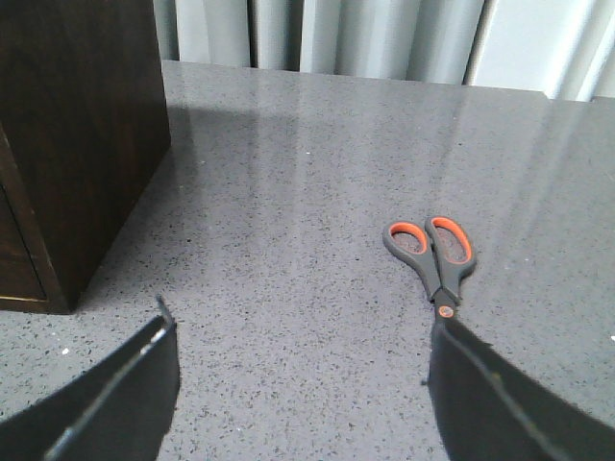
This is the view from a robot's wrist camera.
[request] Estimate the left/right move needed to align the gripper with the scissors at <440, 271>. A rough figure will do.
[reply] 11cm right
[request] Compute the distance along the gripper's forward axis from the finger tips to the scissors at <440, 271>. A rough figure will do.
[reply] 25cm
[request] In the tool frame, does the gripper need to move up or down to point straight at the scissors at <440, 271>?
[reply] down
